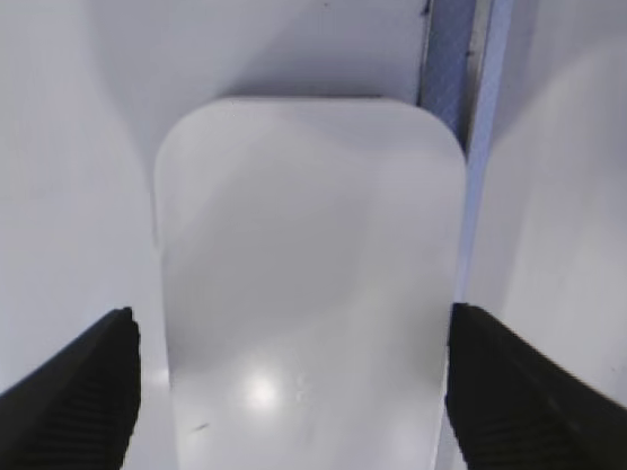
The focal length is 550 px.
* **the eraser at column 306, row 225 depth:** 12 centimeters
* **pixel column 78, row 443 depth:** 9 centimeters
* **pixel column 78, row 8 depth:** 12 centimeters
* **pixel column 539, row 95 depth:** 14 centimeters
